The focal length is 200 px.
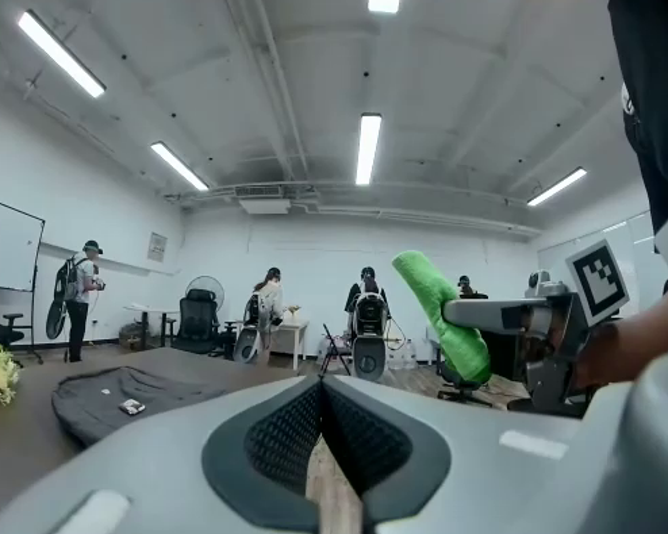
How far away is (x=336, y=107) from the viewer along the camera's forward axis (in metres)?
2.30

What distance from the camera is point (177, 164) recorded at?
2.14 m

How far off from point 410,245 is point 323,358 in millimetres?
2621

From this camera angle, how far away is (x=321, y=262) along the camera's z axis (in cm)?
382.3

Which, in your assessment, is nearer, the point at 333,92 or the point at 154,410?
the point at 154,410

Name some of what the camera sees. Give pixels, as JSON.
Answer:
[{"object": "backpack", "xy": [133, 394]}]

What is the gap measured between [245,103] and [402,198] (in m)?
3.12

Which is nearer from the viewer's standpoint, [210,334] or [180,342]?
[180,342]

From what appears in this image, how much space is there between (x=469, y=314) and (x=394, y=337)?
3638mm

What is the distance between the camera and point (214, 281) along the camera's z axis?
3.56 metres

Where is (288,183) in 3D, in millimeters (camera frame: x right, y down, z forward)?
(-686, -1309, 3004)

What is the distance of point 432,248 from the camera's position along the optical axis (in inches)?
149.52

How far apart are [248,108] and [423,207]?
3.44m

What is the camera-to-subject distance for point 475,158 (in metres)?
2.99

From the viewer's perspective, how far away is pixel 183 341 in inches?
81.01

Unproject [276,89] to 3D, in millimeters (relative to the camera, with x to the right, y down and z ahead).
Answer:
(-626, -2089, 1919)

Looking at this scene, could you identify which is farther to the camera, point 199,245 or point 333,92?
point 199,245

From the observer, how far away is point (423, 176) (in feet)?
11.96
